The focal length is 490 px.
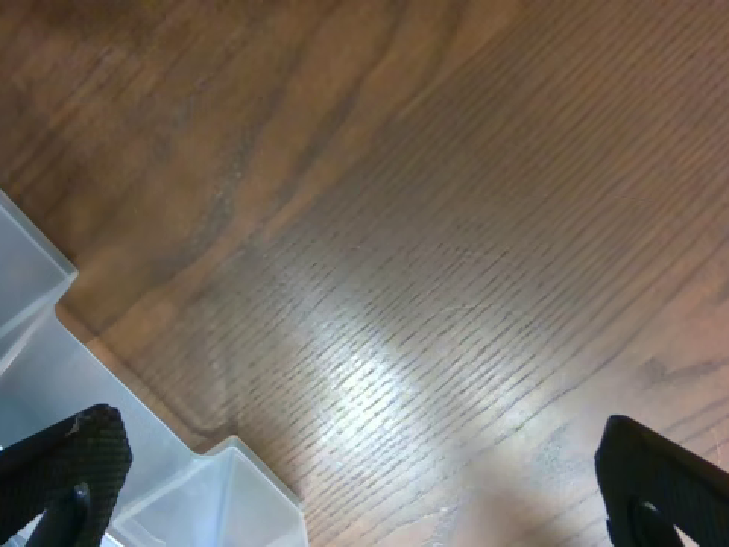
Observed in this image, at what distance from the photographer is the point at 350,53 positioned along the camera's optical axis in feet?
0.626

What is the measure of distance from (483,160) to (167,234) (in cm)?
13.7

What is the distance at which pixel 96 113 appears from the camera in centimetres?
18.4

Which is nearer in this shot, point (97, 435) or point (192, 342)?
point (97, 435)

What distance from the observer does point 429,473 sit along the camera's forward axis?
0.848 feet

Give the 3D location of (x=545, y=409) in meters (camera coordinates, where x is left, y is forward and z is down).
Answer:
(-0.094, 0.257, 0.071)

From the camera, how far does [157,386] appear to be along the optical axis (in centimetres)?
22.2

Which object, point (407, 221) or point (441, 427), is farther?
point (441, 427)

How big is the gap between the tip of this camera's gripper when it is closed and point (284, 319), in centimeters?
13.1

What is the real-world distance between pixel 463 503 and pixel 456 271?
13.4 cm

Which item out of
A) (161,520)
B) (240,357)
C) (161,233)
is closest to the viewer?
(161,233)

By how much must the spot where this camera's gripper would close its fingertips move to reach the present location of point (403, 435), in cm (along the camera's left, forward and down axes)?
(-2.1, 15.4, 4.7)

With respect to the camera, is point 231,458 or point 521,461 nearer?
point 231,458

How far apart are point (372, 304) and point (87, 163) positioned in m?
0.131

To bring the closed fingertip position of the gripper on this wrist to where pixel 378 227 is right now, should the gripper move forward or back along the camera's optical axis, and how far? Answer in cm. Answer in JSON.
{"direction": "forward", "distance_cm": 11.9}

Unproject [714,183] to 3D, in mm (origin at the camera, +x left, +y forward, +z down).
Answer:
(-163, 230, -42)

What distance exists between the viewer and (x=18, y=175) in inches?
7.36

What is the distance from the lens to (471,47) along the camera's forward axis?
197 mm

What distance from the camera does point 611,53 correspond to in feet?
0.674

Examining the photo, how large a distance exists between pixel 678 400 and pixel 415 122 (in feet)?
0.683

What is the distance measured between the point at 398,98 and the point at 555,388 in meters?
0.164

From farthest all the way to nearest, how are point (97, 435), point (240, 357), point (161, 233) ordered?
1. point (240, 357)
2. point (161, 233)
3. point (97, 435)

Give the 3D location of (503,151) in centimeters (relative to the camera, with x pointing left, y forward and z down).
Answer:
(-5.9, 21.2, -5.2)

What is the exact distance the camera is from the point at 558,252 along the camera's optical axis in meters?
0.230

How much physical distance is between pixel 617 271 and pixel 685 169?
0.054 metres

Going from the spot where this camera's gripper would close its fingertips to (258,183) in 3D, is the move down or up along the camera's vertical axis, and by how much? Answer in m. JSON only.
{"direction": "up", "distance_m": 0.071}

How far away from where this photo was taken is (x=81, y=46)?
17.7 centimetres
